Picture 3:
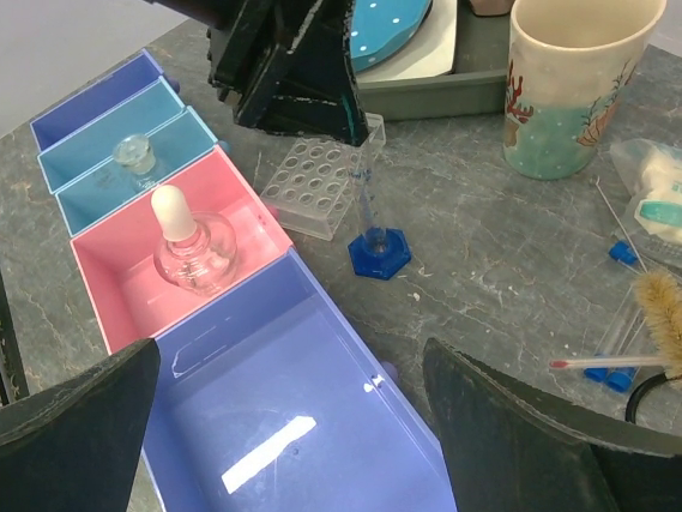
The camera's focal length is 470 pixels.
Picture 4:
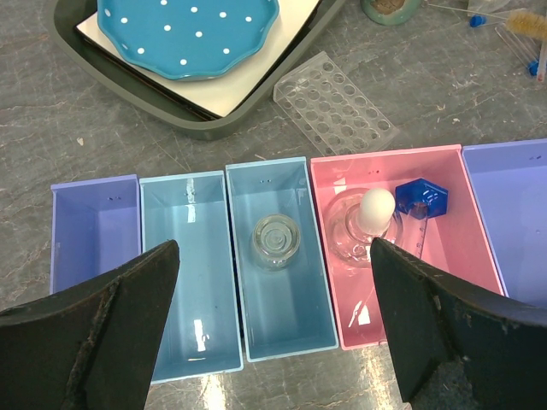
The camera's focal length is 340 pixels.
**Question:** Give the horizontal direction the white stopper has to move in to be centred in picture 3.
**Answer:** Right.

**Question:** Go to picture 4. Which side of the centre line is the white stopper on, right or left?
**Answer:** Right.

